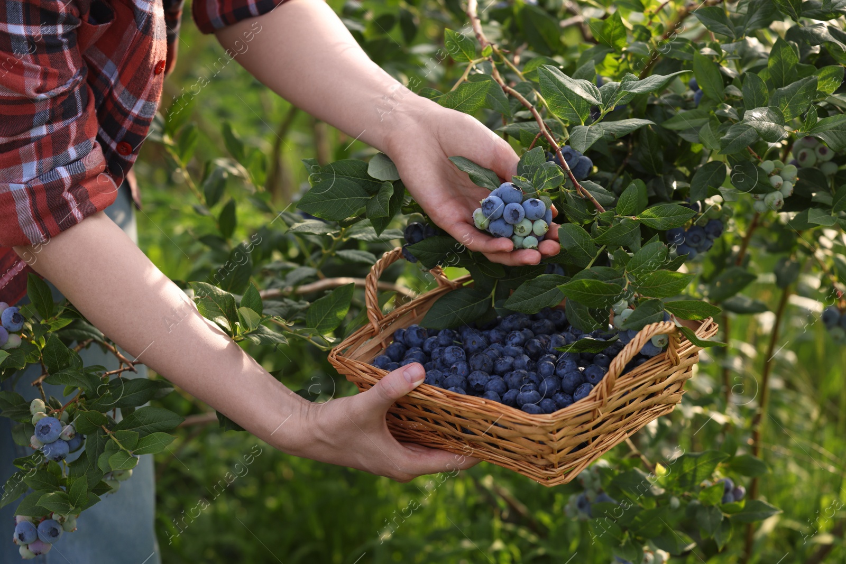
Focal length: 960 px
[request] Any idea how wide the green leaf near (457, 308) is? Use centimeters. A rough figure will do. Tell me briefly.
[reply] 3cm, roughly.
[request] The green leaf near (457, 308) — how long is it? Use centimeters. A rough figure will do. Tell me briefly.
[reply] Looks like 7cm.
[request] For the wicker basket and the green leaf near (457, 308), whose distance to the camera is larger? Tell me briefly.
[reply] Looks like the green leaf.
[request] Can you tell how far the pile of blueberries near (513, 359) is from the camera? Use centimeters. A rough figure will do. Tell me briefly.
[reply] 84cm from the camera.
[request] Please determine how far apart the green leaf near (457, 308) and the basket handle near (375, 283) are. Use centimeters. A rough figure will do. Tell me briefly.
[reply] Roughly 9cm.
